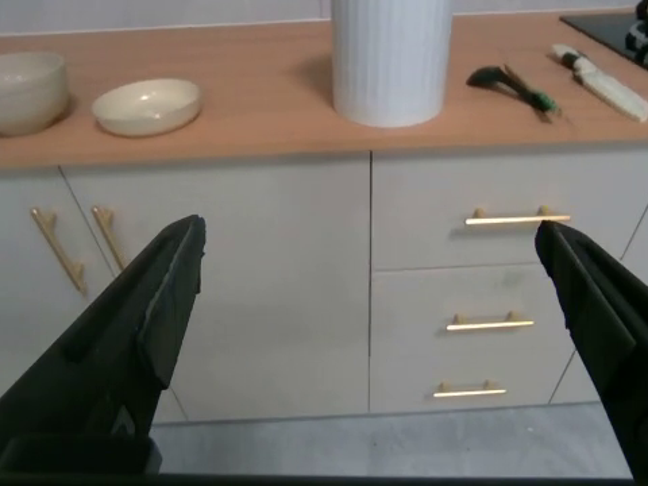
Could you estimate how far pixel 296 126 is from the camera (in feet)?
1.717

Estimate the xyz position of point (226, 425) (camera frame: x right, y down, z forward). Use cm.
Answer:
(-22.2, 41.9, 102.4)

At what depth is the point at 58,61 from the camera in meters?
0.574

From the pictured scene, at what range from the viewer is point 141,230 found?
0.608 m

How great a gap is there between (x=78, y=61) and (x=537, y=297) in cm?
86.9

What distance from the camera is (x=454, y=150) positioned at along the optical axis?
0.520 meters

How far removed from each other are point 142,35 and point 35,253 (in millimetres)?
514

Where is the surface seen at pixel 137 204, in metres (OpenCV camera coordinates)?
(-0.238, -0.049, 0.578)

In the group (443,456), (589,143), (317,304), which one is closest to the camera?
(589,143)

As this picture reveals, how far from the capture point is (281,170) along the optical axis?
0.540 meters

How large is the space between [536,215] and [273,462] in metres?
0.749

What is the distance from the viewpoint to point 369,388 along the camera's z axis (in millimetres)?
865

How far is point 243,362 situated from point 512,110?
0.603 meters

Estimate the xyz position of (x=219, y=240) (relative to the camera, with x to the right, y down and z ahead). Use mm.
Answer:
(-143, -3, 619)

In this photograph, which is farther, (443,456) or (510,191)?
(443,456)

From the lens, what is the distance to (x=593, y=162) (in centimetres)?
53.4

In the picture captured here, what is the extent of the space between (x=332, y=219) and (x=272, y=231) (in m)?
0.085

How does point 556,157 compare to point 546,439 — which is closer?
point 556,157

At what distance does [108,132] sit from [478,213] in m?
0.474

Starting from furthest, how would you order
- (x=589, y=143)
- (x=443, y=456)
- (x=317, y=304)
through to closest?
1. (x=443, y=456)
2. (x=317, y=304)
3. (x=589, y=143)

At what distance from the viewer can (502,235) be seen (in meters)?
0.610

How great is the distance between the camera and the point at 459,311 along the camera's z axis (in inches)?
28.10

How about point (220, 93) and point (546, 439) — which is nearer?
point (220, 93)
